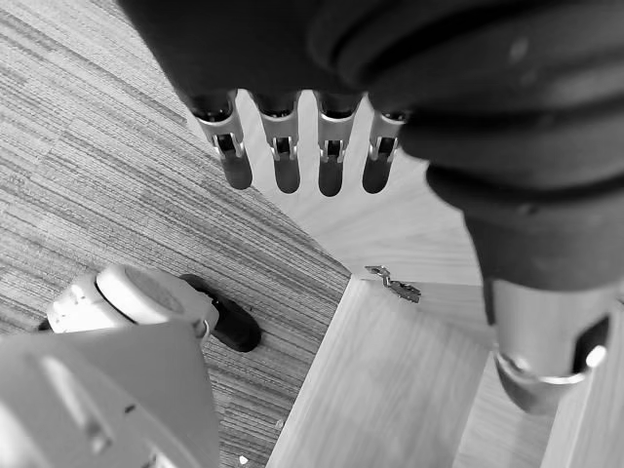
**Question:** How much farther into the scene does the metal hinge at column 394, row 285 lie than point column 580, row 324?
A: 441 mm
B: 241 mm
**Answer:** A

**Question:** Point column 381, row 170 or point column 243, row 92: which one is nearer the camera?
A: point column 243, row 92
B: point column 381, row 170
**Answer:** B

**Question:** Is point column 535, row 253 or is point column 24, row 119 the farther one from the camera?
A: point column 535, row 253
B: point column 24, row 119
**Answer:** B

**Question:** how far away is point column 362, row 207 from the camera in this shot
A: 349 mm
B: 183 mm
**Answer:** A

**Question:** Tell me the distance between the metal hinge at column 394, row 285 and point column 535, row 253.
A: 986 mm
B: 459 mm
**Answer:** B

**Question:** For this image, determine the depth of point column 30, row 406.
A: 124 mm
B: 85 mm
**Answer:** A

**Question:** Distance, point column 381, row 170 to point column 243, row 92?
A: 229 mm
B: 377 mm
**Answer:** A

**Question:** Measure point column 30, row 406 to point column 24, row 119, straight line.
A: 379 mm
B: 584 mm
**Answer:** B

